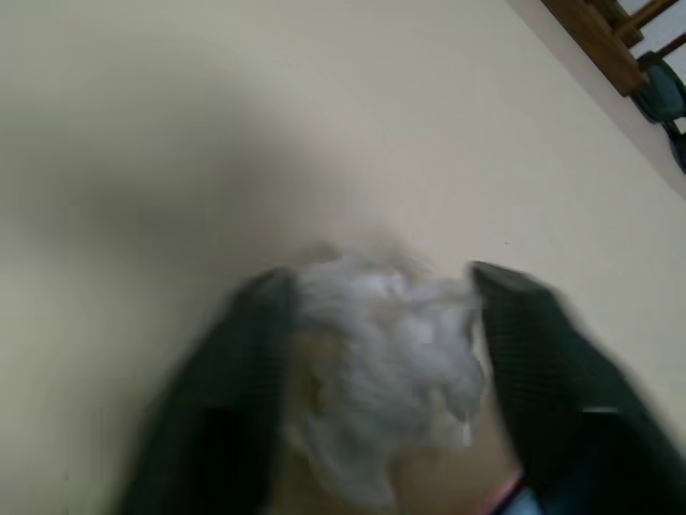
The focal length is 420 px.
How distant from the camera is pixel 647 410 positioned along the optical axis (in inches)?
2.48

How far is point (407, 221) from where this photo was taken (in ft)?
0.49

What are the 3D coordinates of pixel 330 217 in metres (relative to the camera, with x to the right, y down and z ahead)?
(-0.002, -0.012, 0.133)

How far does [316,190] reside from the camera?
0.444 feet

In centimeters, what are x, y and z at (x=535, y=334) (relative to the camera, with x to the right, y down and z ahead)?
(3.4, 1.3, 7.3)

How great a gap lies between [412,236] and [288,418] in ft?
0.27

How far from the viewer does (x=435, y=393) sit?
0.277 feet

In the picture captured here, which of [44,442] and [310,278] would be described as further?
[310,278]

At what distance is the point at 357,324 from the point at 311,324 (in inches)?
0.42

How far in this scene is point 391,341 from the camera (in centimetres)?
8.6

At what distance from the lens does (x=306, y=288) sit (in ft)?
0.32

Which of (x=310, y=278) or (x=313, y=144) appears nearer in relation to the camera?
(x=310, y=278)

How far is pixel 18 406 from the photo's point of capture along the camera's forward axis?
0.248ft

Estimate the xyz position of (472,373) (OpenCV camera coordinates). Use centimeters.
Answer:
(2.8, 2.5, 8.9)

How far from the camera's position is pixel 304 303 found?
0.310 feet

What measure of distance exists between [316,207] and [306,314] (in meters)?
0.05

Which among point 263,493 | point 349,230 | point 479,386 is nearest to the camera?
point 263,493

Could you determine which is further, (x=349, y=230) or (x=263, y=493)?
(x=349, y=230)

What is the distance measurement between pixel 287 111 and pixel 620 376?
120 millimetres

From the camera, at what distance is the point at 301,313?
9.3cm

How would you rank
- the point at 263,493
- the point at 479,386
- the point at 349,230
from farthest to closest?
the point at 349,230, the point at 479,386, the point at 263,493

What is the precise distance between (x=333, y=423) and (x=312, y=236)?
0.190 feet
